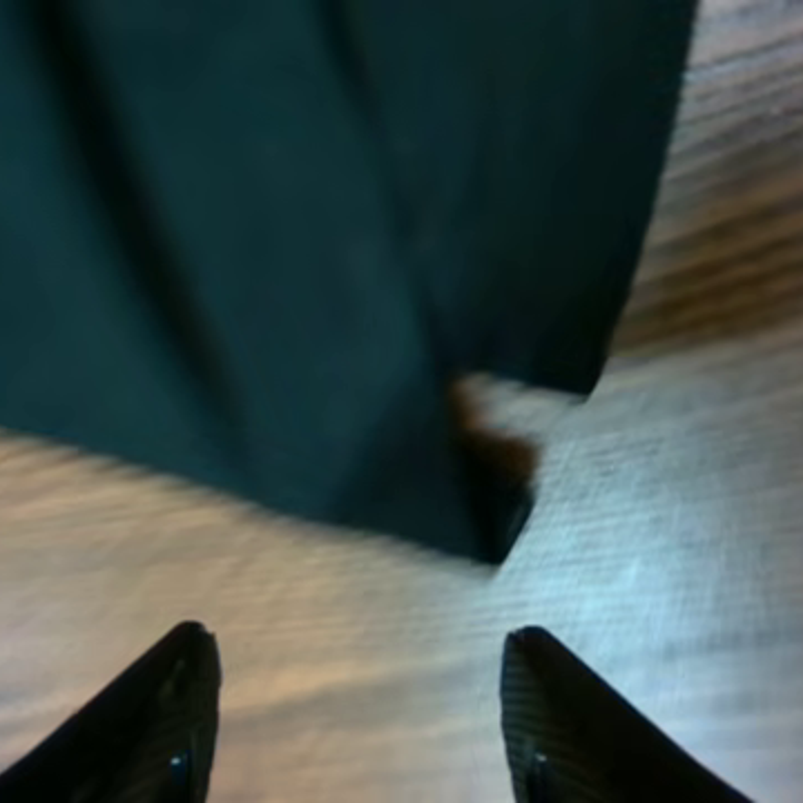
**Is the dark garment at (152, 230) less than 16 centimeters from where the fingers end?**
Yes.

